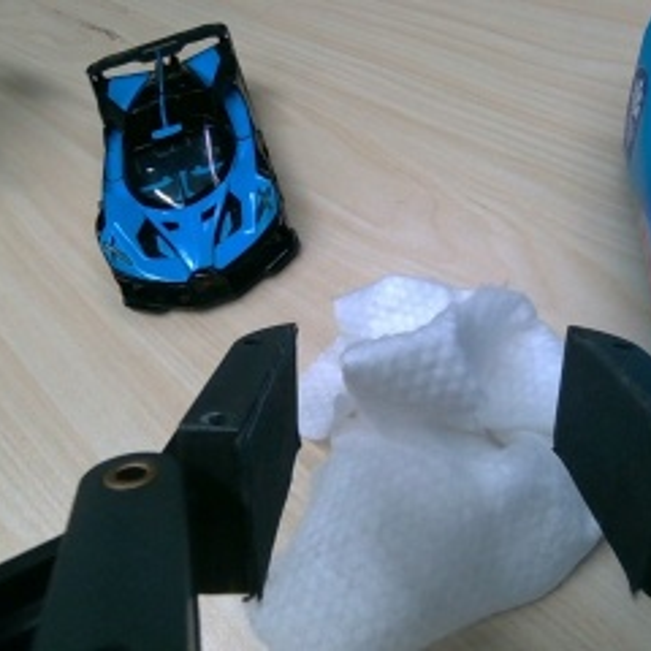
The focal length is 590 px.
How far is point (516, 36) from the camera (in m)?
0.287
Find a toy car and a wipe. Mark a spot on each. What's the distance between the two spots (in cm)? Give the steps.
Toy car: pixel (196, 237), depth ≈ 20.7 cm
Wipe: pixel (446, 533), depth ≈ 12.8 cm
Offset across the image ≈ 10.8 cm
Depth offset = 20.7 - 12.8 = 7.9 cm
Distance = √(offset across the image² + depth offset²) = √(10.8² + 7.9²) = 13.4 cm
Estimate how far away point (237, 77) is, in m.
0.261
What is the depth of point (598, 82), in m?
0.253
